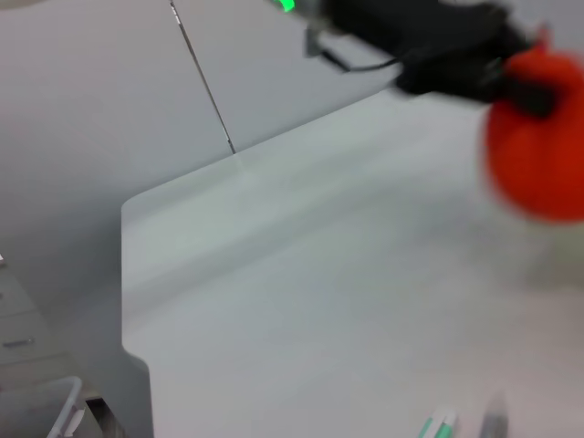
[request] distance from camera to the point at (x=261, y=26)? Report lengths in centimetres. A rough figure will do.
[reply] roughly 85 cm
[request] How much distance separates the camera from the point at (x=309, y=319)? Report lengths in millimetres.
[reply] roughly 478 mm
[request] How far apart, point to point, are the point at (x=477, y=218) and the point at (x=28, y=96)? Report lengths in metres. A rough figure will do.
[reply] roughly 0.63 m
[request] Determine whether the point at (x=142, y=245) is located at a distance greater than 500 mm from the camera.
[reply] yep
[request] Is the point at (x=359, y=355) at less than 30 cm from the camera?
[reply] nope
